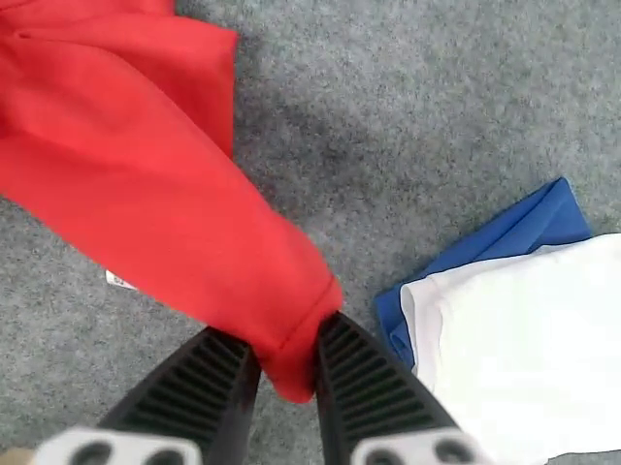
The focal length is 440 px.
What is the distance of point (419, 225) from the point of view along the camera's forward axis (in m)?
0.304

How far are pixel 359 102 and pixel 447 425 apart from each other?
0.240m

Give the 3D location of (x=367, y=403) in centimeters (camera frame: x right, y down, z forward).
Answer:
(1.0, 3.5, 9.1)

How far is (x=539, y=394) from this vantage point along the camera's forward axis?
28.8cm

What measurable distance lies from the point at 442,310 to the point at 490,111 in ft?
0.480

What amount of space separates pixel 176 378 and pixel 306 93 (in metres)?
0.224

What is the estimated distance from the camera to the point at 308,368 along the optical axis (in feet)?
0.405

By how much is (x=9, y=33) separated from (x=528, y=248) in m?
0.331

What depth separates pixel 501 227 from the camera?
0.305 metres

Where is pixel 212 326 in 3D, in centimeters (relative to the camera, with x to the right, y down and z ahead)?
(-2.8, 2.5, 11.6)

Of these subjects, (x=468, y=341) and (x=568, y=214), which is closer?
(x=468, y=341)

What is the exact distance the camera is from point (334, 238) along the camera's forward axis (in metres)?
0.292

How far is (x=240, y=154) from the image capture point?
0.907 feet

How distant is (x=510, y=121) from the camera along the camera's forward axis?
0.312 meters

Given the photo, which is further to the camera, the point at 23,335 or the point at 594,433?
the point at 594,433

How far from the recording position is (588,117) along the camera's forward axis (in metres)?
0.325

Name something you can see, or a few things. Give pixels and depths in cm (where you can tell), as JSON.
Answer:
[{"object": "red shirt", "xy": [147, 194]}, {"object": "blue shirt", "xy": [529, 237], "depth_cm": 30.1}, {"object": "white shirt", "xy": [524, 339], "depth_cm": 28.4}]
